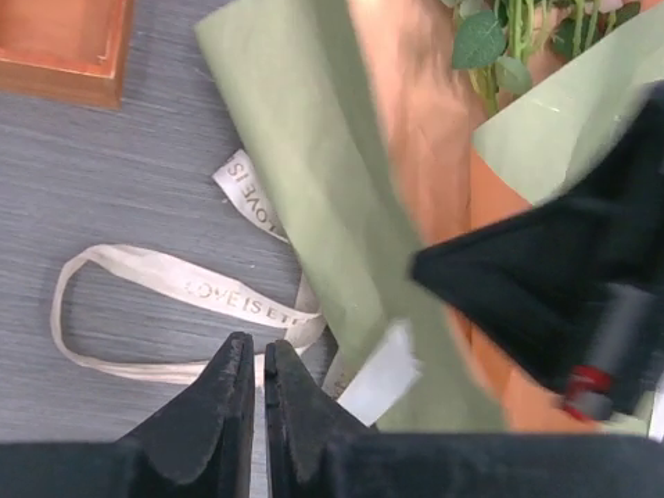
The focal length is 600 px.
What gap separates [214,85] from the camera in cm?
39.1

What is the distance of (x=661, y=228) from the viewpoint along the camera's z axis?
17.3 centimetres

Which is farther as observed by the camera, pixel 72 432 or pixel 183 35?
pixel 183 35

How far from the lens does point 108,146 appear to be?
36.6 centimetres

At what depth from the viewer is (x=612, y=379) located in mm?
180

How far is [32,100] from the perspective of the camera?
14.06 inches

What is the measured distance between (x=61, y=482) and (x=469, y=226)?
408 mm

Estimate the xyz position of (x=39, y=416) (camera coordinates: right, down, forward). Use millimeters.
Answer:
(-173, 99, 332)

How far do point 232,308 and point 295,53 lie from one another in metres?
0.16

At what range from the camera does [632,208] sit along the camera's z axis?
0.18 meters

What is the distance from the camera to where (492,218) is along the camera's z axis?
39.4 centimetres

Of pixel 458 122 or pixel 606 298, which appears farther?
pixel 458 122

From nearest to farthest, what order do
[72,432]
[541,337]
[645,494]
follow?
1. [645,494]
2. [541,337]
3. [72,432]

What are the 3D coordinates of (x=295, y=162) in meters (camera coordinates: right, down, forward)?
(-0.022, -0.050, 0.354)

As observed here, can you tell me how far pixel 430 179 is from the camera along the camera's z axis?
420 mm

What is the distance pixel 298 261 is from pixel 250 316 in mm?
48

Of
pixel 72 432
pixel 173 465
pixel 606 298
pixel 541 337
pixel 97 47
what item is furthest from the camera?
pixel 97 47

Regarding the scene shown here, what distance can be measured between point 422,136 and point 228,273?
163 millimetres

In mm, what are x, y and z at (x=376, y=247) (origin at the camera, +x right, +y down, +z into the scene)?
(24, 0, 351)

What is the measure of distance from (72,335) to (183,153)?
0.436ft

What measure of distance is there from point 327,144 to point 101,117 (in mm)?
144

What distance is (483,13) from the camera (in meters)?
0.39

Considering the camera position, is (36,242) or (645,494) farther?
(36,242)
